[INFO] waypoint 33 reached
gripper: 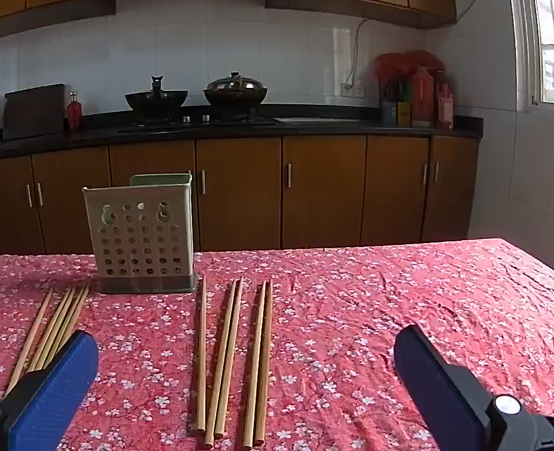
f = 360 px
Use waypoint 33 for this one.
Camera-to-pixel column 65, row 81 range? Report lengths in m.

1.65 metres

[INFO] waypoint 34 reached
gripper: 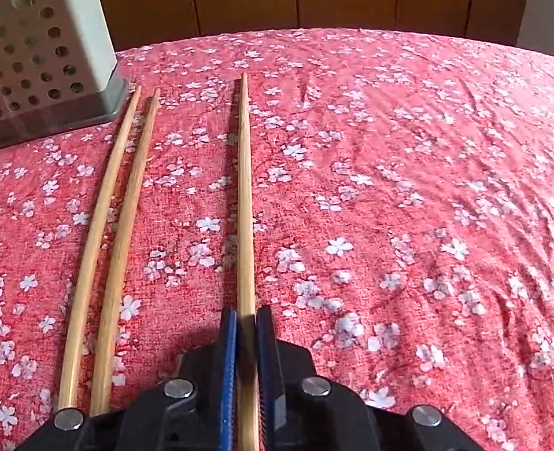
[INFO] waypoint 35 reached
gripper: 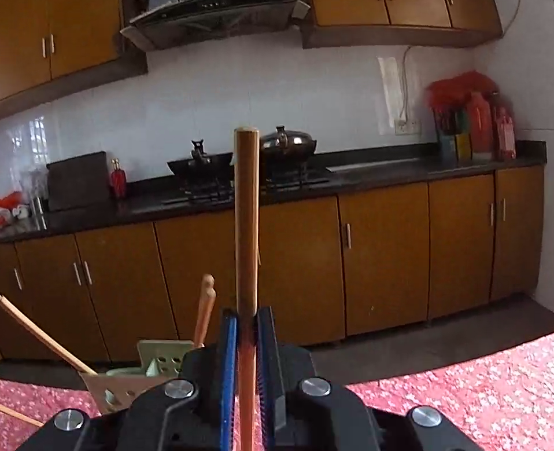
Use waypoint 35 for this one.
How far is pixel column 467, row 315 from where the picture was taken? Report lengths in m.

1.61 metres

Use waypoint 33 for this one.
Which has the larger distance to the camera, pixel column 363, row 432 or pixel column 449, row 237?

Pixel column 449, row 237

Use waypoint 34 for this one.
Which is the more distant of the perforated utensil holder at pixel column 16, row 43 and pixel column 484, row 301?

The perforated utensil holder at pixel column 16, row 43

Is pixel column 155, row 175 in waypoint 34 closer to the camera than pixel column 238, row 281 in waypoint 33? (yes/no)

Yes

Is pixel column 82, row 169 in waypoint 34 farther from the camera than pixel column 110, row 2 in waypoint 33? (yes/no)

No

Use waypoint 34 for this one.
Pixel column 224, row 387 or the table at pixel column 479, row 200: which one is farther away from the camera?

The table at pixel column 479, row 200

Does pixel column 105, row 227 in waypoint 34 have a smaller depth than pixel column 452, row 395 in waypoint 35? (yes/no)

Yes

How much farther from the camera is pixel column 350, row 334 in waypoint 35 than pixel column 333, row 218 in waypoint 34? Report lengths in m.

1.38 metres

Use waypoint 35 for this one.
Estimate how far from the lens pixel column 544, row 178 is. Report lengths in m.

1.43 metres

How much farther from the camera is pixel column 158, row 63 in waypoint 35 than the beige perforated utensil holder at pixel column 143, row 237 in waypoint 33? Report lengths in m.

1.34 metres

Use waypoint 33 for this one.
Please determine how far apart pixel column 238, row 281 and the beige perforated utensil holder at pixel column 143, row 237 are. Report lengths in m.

0.14 metres

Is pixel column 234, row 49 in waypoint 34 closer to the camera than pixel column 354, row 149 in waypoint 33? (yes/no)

Yes

